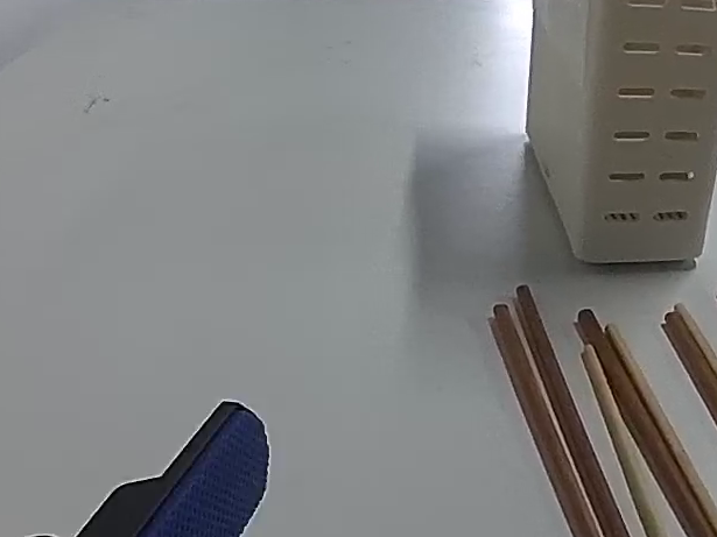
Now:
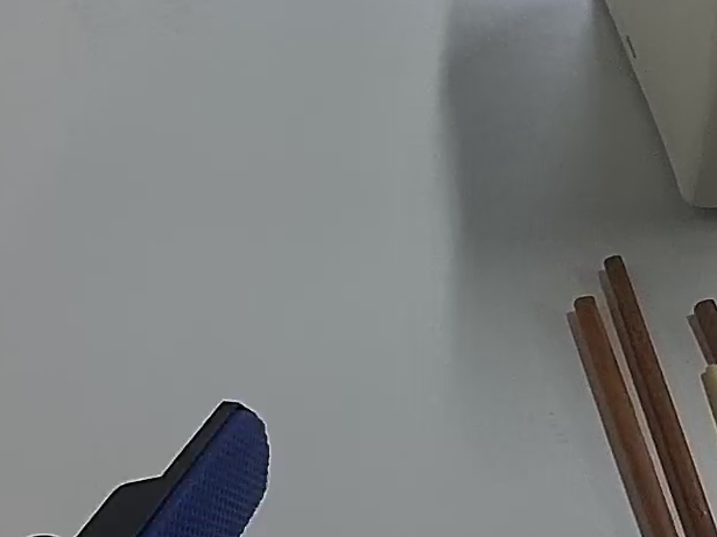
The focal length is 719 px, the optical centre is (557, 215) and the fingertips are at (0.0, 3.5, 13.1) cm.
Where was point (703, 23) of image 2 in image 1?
[579, 125]
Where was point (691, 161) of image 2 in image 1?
[578, 227]
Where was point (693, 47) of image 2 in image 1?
[574, 144]
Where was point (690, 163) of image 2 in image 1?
[578, 229]
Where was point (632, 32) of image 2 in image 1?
[545, 158]
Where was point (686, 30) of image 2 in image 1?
[570, 135]
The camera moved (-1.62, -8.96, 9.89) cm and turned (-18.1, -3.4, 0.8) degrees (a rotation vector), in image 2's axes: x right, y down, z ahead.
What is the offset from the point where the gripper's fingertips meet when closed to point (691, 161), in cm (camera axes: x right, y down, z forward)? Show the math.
Match in image 1: (578, 227)
Lens distortion: small
Without the rotation = (578, 227) rotated by (18.1, 3.4, -0.8) degrees = (622, -8)
Disparity in y = -8 - 161 = -169 px
Pixels from centre = -8 - 215 = -223 px
Depth = (focal length × move down - pixels from centre × move ahead) / disparity = (719 × (-8.96) - (-223) × 9.89) / (-169) = (-6442.24 - (-2205.47)) / (-169) = -4236.77 / (-169) = 25.1 cm
Right of the camera = (x - centre x) × depth / focal length = (691 - 557) × 25.1 / 719 = 4.7 cm
Down from the camera = (y - centre y) × depth / focal length = (161 - 215) × 25.1 / 719 = -1.9 cm
Offset = (right, down, depth) - fingertips = (4.7, -1.9, 25.1) - (0.0, 3.5, 13.1) = (4.7, -5.4, 12.0) cm
Between the fingers? no
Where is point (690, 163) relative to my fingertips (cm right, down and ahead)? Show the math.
Match in image 1: (578, 229)
Lens distortion: small
Without the rotation = (578, 229) rotated by (18.1, 3.4, -0.8) degrees = (622, -6)
Disparity in y = -6 - 163 = -169 px
Pixels from centre = -6 - 215 = -221 px
Depth = (focal length × move down - pixels from centre × move ahead) / disparity = (719 × (-8.96) - (-221) × 9.89) / (-169) = (-6442.24 - (-2185.69)) / (-169) = -4256.55 / (-169) = 25.2 cm
Right of the camera = (x - centre x) × depth / focal length = (690 - 557) × 25.2 / 719 = 4.7 cm
Down from the camera = (y - centre y) × depth / focal length = (163 - 215) × 25.2 / 719 = -1.8 cm
Offset = (right, down, depth) - fingertips = (4.7, -1.8, 25.2) - (0.0, 3.5, 13.1) = (4.7, -5.3, 12.1) cm
Between the fingers? no
